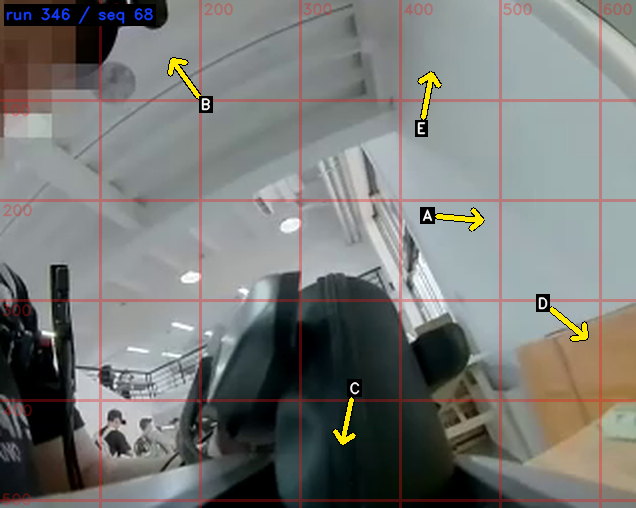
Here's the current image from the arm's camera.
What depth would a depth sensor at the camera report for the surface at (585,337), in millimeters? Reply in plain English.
In this image, the depth of the surface at (585,337) is roughly 725 mm.

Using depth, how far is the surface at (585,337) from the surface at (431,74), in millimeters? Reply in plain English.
The actual distance between the surface at (585,337) and the surface at (431,74) is close to 1279 mm.

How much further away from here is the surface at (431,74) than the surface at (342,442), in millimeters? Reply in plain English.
The surface at (431,74) is farther from the camera than the surface at (342,442) by 1194 mm.

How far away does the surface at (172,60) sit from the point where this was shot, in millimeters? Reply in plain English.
In this image, the depth of the surface at (172,60) is roughly 1455 mm.

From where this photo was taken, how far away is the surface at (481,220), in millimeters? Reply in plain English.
The surface at (481,220) has a depth from the camera of 1367 mm.

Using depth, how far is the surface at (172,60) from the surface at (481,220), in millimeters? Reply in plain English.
The surface at (172,60) and the surface at (481,220) are 1790 mm apart.

